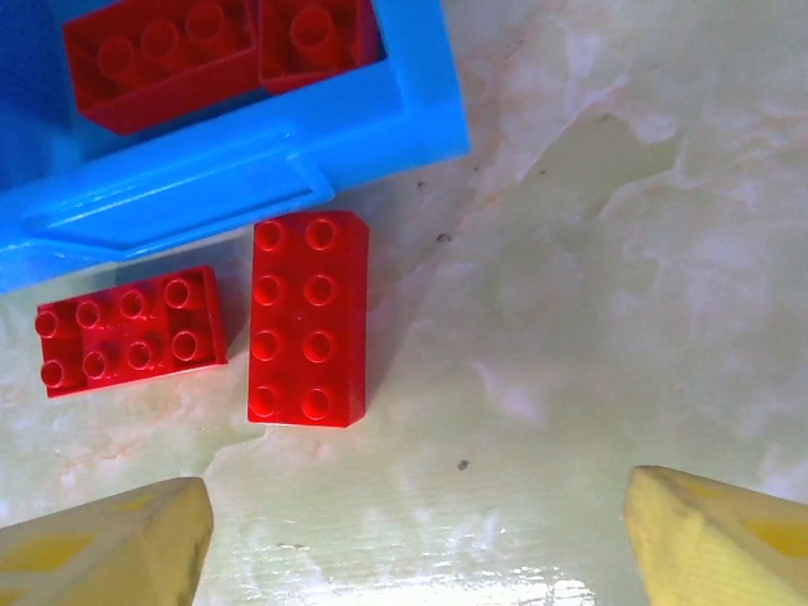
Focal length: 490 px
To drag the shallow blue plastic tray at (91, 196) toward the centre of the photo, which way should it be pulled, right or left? right
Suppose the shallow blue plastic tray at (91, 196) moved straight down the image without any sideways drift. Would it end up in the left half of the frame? yes
